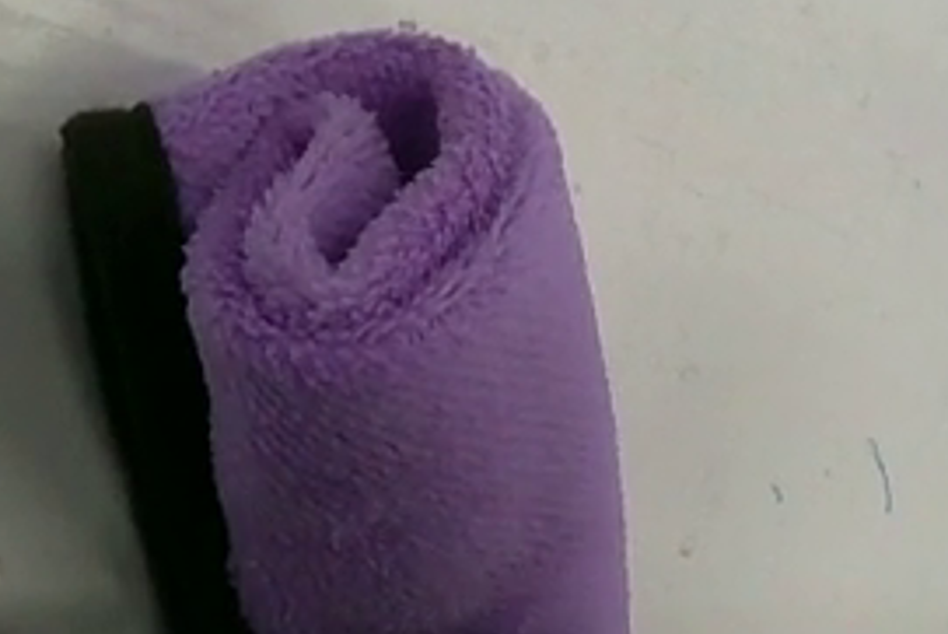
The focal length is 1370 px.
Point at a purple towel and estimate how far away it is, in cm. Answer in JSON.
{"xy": [383, 246], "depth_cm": 13.0}
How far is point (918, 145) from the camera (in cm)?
29.8
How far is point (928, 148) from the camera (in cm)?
30.1
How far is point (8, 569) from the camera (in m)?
0.17
